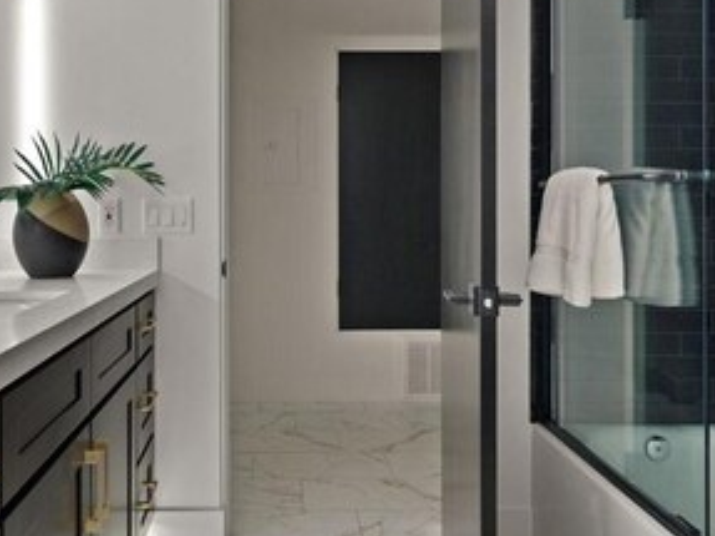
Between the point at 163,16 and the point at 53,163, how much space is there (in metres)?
0.60

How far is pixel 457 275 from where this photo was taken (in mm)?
2177

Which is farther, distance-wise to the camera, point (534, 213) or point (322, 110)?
point (322, 110)

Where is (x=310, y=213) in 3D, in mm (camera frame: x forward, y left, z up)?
(4374, 268, 305)

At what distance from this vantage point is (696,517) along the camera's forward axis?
1880 millimetres

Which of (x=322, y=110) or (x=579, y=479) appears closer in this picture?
(x=579, y=479)

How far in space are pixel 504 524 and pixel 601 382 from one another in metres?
0.60

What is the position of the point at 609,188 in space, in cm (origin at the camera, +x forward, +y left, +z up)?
(232, -70, 23)

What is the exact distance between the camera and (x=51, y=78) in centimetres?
249

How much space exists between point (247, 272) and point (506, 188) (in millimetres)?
2073

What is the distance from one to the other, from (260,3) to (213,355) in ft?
6.30

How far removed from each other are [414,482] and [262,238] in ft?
5.42

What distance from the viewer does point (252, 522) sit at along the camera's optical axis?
282 cm

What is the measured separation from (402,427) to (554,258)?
74.7 inches

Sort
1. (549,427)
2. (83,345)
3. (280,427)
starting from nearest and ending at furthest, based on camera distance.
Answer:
(83,345), (549,427), (280,427)

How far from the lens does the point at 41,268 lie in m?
2.19

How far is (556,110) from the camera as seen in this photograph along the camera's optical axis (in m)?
2.59

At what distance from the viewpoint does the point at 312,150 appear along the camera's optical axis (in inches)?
171

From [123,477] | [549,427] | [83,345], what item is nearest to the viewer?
[83,345]

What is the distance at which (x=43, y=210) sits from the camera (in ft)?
7.11

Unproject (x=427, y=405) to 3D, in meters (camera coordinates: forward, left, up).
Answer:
(4.43, -0.36, -0.73)

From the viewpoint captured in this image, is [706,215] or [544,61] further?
[544,61]

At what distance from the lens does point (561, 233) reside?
2.38m
